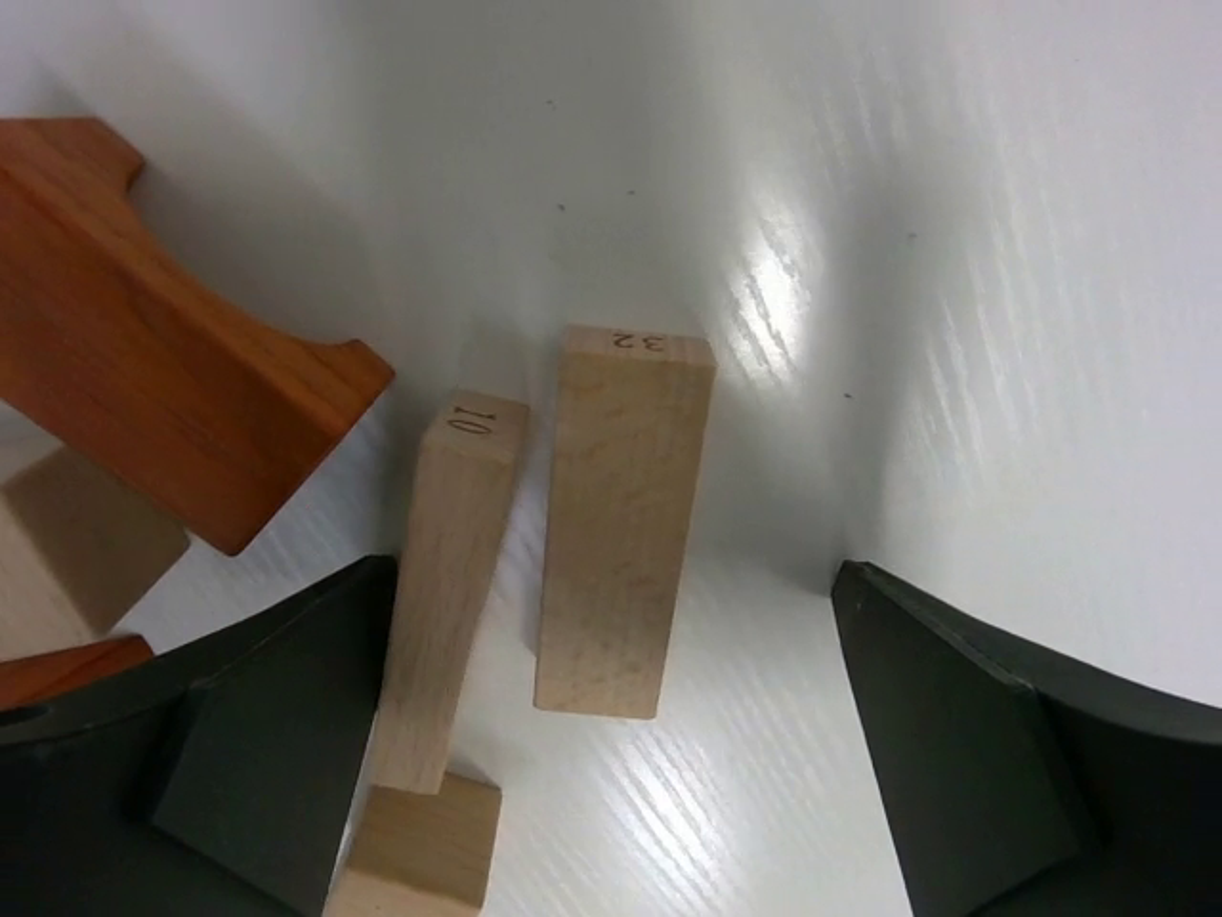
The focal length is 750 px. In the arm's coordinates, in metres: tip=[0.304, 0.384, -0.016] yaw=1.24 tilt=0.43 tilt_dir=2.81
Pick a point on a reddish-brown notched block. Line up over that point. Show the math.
Reddish-brown notched block: at (172, 344)
Going straight down, the gripper lands at: (610, 576)
Error right in the image ≈ -0.058 m
Error up in the image ≈ 0.055 m
Image right, in the arm's axes = (cos(yaw), sin(yaw)) = (cos(1.24), sin(1.24)) = (0.325, 0.946)
Image up, in the arm's axes = (-sin(yaw), cos(yaw)) = (-0.946, 0.325)
Move = error right × image right + error up × image up = -0.058 × (0.325, 0.946) + 0.055 × (-0.946, 0.325) = (-0.071, -0.037) m
Goal = tip + move = (0.304, 0.384) + (-0.071, -0.037) = (0.233, 0.347) m
Distance to move = √((-0.071)² + (-0.037)²) = 0.080 m
Lined up already (within 0.02 m)? 0.080 ≥ 0.02, so no
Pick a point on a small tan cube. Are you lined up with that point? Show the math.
Small tan cube: at (413, 860)
Going straight down, the gripper lands at: (610, 576)
Error right in the image ≈ -0.042 m
Error up in the image ≈ -0.057 m
Image right, in the arm's axes = (cos(yaw), sin(yaw)) = (cos(1.24), sin(1.24)) = (0.325, 0.946)
Image up, in the arm's axes = (-sin(yaw), cos(yaw)) = (-0.946, 0.325)
Move = error right × image right + error up × image up = -0.042 × (0.325, 0.946) + (-0.057) × (-0.946, 0.325) = (0.040, -0.058) m
Goal = tip + move = (0.304, 0.384) + (0.040, -0.058) = (0.344, 0.326) m
Distance to move = √(0.040² + (-0.058)²) = 0.070 m
Lined up (within 0.02 m)? 0.070 ≥ 0.02, so no
